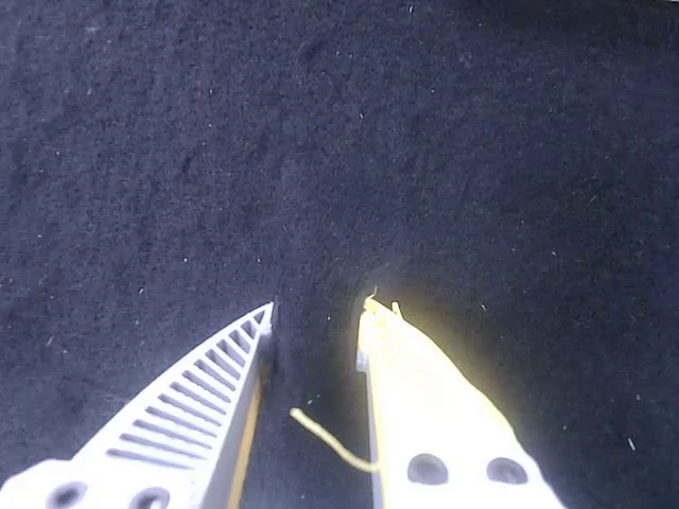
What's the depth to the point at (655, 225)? Close to 160 millimeters.
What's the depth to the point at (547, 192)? Close to 165 millimeters.
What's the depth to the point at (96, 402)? Close to 155 millimeters.
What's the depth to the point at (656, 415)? Close to 145 millimeters.
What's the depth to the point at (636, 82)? Close to 174 millimeters.
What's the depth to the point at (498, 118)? Close to 173 millimeters.
